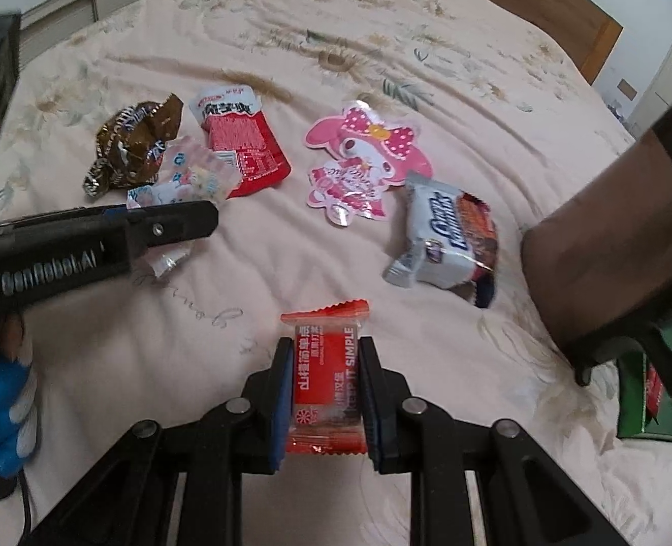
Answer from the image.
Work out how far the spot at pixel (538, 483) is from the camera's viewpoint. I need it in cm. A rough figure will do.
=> Approximately 5 cm.
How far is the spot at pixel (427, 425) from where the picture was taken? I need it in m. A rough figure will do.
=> That's 0.07 m.
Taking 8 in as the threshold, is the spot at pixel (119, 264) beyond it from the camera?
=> No
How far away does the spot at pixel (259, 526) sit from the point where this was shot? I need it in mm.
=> The spot at pixel (259, 526) sits about 103 mm away.
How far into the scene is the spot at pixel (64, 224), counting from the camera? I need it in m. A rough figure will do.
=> Approximately 0.07 m.
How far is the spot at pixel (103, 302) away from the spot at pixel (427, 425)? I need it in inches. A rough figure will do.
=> Best guess: 7 in.
